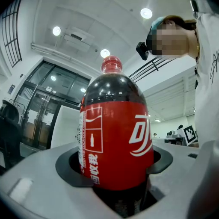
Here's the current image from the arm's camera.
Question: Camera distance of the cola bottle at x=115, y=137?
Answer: 5 centimeters

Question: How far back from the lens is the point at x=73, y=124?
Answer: 52 centimeters

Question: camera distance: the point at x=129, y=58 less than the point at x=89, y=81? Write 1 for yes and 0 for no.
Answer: 1

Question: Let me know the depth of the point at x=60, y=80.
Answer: 289 centimeters

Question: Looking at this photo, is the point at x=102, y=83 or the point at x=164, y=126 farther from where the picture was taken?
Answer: the point at x=164, y=126

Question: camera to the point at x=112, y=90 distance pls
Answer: 6 centimeters

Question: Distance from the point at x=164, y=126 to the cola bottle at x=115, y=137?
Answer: 610 centimeters

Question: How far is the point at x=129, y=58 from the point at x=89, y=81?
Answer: 271 centimeters

